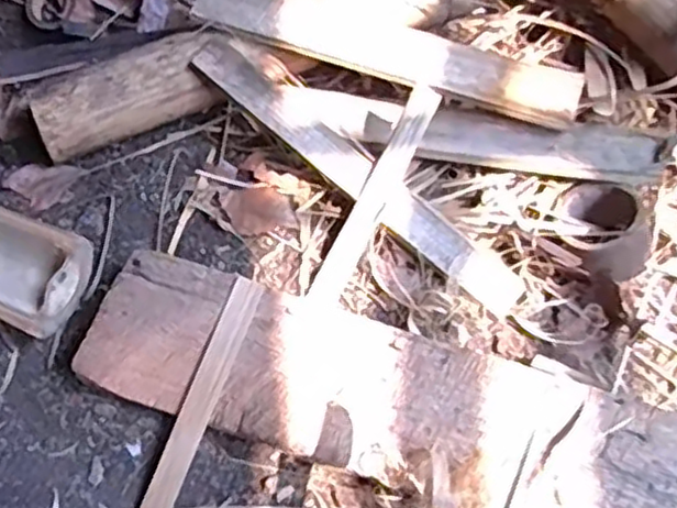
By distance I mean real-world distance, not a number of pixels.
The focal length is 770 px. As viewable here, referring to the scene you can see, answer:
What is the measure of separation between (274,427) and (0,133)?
1.293ft

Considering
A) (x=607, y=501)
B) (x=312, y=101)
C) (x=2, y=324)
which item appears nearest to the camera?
(x=607, y=501)

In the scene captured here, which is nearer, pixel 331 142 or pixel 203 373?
pixel 203 373

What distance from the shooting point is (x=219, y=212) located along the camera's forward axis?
0.691 metres

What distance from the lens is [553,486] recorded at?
1.876 ft

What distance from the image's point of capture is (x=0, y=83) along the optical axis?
29.02 inches

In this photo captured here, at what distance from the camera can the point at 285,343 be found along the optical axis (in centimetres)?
61.4

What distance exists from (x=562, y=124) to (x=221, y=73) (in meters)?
0.301

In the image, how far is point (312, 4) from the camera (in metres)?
0.710

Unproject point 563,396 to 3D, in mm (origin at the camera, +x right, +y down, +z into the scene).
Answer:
(174, 111, 601)

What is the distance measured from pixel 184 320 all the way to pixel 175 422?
0.082m

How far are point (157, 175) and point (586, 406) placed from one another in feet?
1.378

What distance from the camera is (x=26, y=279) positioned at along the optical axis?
652mm

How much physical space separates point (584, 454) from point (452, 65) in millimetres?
347

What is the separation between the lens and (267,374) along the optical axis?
1.990ft

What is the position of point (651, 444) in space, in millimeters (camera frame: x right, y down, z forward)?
(235, 144, 586)

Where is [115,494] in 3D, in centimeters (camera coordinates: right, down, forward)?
(-18.1, 19.5, 61.0)

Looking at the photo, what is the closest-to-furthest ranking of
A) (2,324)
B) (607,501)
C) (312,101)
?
(607,501)
(2,324)
(312,101)

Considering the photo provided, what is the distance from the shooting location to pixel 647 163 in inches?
26.41

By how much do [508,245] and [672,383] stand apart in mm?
179

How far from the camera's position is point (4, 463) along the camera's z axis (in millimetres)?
618

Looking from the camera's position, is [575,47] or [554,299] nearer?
[554,299]

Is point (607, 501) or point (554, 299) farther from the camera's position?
point (554, 299)
